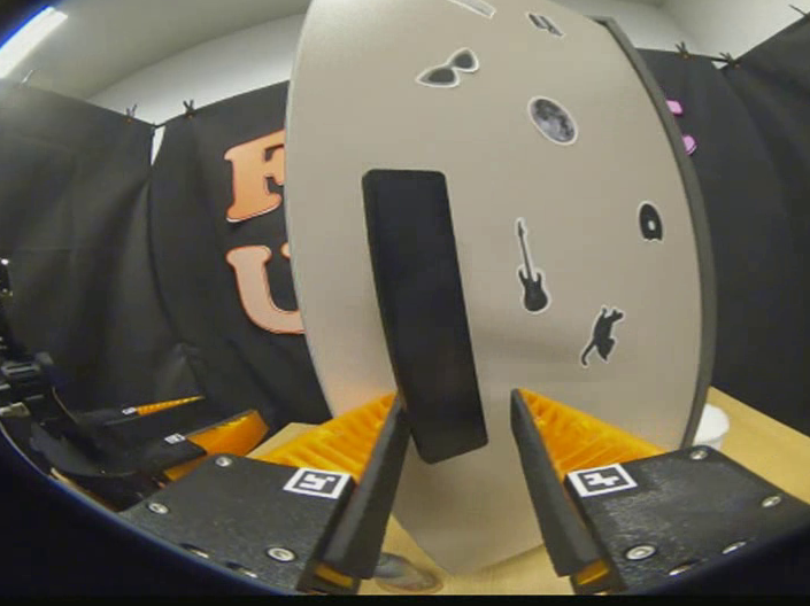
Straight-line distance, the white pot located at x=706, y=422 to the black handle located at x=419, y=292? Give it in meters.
0.342 m.
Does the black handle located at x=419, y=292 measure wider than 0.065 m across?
No.
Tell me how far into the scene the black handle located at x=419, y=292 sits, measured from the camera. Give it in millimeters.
117 mm.
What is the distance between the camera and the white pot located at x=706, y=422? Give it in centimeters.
26.0 cm.
